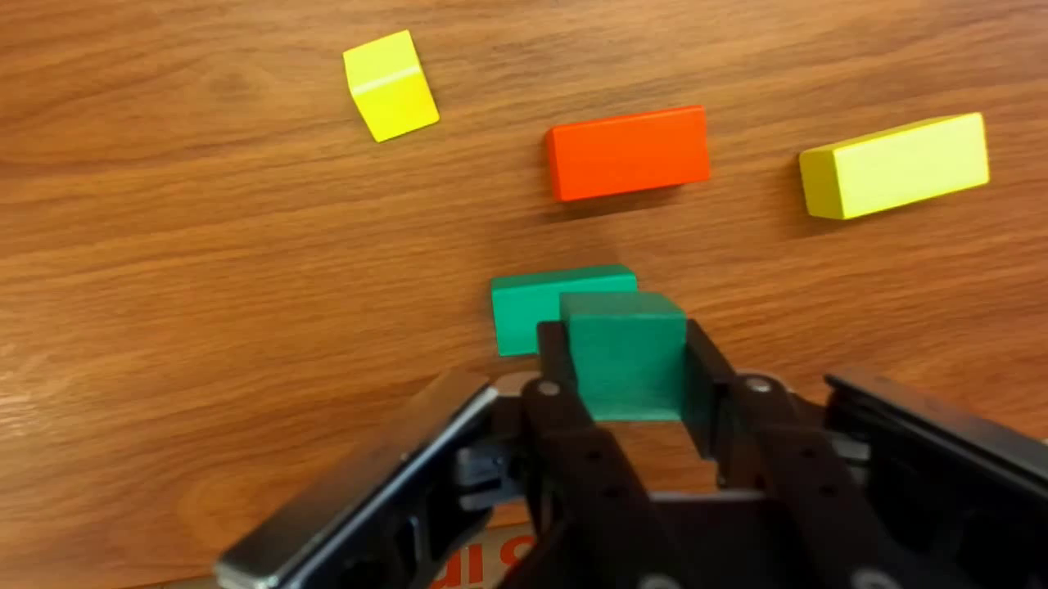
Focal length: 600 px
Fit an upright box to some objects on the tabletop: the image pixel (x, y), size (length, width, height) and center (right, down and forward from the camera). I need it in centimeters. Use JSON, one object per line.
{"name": "yellow block", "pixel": [927, 159], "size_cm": [6.3, 3.0, 3.0], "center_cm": [15.2, -5.4, 25.5]}
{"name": "yellow block", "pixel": [389, 88], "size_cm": [3.7, 3.0, 2.0], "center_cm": [-5.5, -8.6, 24.7]}

